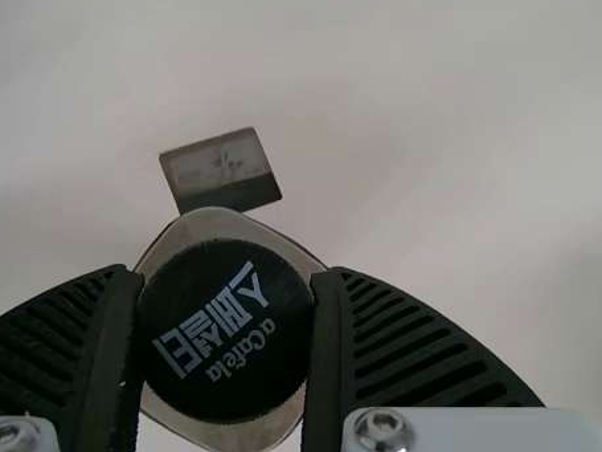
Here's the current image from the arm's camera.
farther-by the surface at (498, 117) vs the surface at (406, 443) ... 29 cm
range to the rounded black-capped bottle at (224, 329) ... 10 cm
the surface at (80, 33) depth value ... 32 cm
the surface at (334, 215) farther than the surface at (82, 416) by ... 24 cm
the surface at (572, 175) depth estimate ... 36 cm
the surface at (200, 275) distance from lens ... 11 cm
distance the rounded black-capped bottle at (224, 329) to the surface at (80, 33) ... 29 cm
